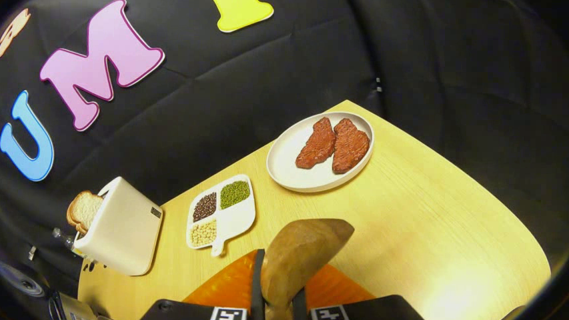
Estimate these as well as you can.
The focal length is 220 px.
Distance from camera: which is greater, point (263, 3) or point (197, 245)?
Point (263, 3).
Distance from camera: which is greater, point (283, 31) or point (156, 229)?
Point (283, 31).
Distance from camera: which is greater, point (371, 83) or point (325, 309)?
Point (371, 83).
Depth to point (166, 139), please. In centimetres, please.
53.1 centimetres.
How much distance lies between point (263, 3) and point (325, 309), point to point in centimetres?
70.1 centimetres.
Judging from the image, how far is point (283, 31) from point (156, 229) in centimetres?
69.4 centimetres.
